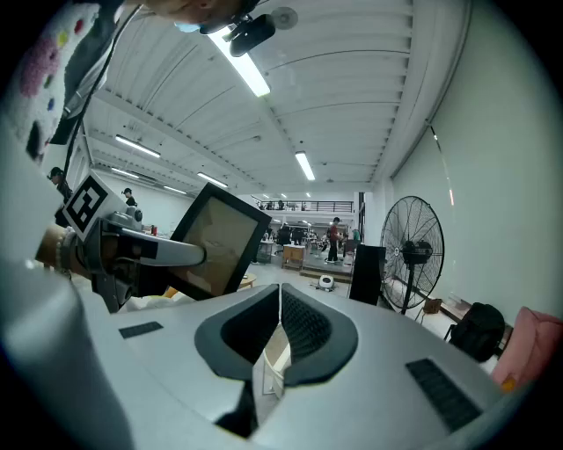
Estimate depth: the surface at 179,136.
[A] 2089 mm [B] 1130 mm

[A] 2089 mm

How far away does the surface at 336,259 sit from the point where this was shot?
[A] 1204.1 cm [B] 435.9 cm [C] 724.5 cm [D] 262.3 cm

[B] 435.9 cm

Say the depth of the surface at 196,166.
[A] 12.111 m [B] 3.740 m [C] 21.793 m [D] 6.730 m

[B] 3.740 m

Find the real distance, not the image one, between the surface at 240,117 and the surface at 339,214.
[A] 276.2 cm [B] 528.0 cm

[B] 528.0 cm

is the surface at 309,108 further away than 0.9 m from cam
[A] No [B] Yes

[B] Yes

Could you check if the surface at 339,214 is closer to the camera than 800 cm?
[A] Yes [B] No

[A] Yes

